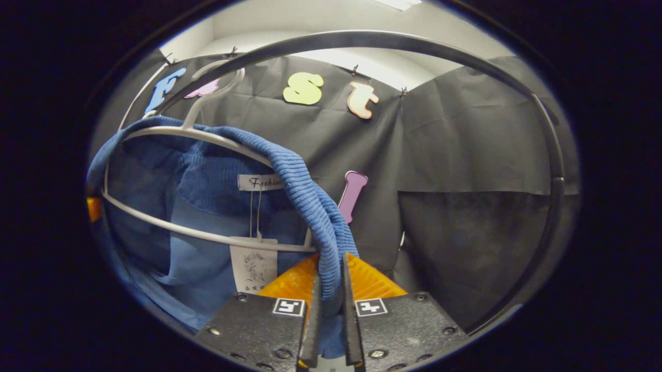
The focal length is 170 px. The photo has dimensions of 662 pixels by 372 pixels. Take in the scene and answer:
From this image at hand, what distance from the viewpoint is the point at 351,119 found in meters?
0.777

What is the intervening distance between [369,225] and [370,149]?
0.444 meters

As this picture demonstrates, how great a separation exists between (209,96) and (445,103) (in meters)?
1.174

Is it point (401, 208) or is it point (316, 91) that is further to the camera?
point (401, 208)

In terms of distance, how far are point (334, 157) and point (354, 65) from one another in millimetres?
862

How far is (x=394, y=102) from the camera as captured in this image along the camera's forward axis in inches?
37.10

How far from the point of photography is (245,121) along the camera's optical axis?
0.588 m

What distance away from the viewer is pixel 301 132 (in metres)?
0.692

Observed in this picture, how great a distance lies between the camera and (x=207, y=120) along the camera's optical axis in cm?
51.0

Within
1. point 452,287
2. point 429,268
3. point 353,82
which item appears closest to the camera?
point 452,287

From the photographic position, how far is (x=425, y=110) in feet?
2.427

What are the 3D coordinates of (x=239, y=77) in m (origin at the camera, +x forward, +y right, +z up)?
(0.536, -0.468, 0.636)

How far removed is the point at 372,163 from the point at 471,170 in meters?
0.507

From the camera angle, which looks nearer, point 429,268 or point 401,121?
point 429,268

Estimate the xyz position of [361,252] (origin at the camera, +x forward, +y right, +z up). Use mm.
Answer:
(768, 147, -359)

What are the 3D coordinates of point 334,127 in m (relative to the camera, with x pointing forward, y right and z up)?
(0.740, 0.011, 0.334)

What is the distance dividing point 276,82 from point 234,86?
216 mm

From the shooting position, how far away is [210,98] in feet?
1.612

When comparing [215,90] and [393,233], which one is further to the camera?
[393,233]

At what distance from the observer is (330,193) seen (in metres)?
0.732

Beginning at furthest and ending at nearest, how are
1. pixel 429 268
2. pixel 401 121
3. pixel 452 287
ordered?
1. pixel 401 121
2. pixel 429 268
3. pixel 452 287

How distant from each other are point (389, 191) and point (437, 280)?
1.971 ft

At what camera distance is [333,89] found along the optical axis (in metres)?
0.749
